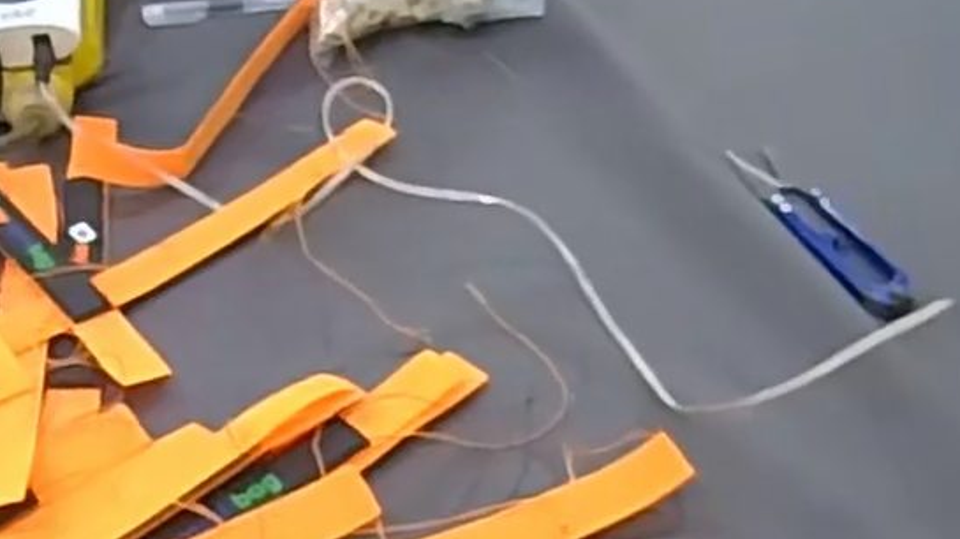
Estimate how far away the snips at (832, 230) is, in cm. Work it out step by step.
Opposite edges: (727, 151), (896, 319)
True span ≈ 10.0 cm
Apparent span = √((896 − 727)² + (319 − 151)²) = 238 px
Focal length ≈ 1220 px
Depth = focal length × true span / apparent span = 1220 × 10.0 / 238 = 51.3 cm
